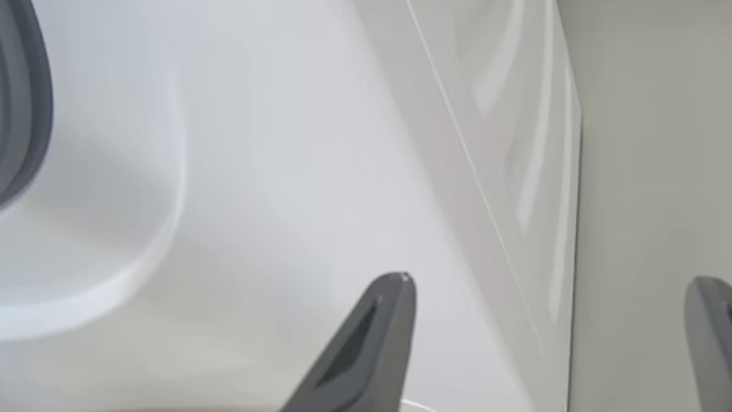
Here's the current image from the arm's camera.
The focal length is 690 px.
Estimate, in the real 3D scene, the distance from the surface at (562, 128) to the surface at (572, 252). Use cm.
11.1

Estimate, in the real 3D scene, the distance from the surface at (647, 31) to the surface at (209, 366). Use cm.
66.1

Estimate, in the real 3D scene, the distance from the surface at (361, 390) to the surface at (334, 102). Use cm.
20.2

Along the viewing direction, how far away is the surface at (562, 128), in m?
0.595

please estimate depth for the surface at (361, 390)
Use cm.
8.4

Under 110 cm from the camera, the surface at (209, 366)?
yes

